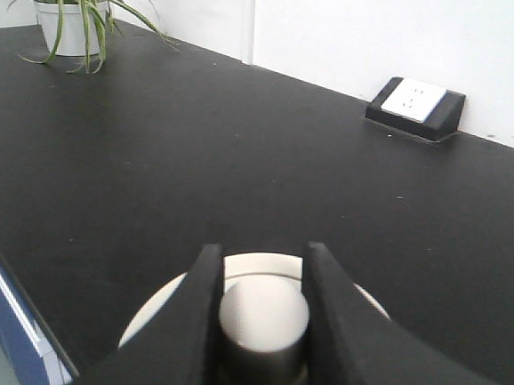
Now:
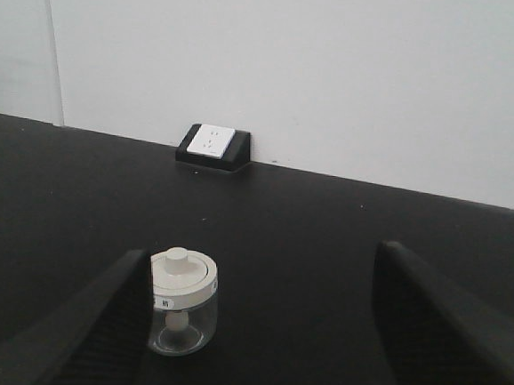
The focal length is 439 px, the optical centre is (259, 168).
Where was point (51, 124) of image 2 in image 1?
[240, 61]
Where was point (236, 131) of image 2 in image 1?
[448, 91]
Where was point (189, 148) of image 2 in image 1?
[384, 106]
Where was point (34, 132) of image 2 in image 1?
[224, 68]
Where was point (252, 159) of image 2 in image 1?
[461, 129]
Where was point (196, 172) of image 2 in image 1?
[389, 135]
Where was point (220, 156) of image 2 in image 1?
[422, 120]
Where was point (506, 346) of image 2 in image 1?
on the gripper
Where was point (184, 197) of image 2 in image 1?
[375, 165]
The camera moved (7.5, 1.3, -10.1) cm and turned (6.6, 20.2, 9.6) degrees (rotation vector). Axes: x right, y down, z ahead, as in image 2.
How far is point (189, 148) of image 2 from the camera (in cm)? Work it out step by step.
In image 1: (384, 106)
Lens distortion: small
Without the rotation = (384, 106) rotated by (-6.6, -20.2, -9.6) degrees = (219, 152)
Shift in x = 219 - 189 = 30 px
Pixels from centre = 219 - 259 = -40 px
Depth = (focal length * move right - pixels from centre * move ahead) / shift = (439 * 7.5 - (-40) * (-10.1)) / 30 = (3292.5 - 404) / 30 = 2888.5 / 30 = 96.3 cm
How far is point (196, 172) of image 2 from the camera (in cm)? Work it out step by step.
In image 1: (389, 135)
Lens distortion: small
Without the rotation = (389, 135) rotated by (-6.6, -20.2, -9.6) degrees = (228, 179)
Shift in x = 228 - 196 = 32 px
Pixels from centre = 228 - 259 = -31 px
Depth = (focal length * move right - pixels from centre * move ahead) / shift = (439 * 7.5 - (-31) * (-10.1)) / 32 = (3292.5 - 313.1) / 32 = 2979.4 / 32 = 93.1 cm
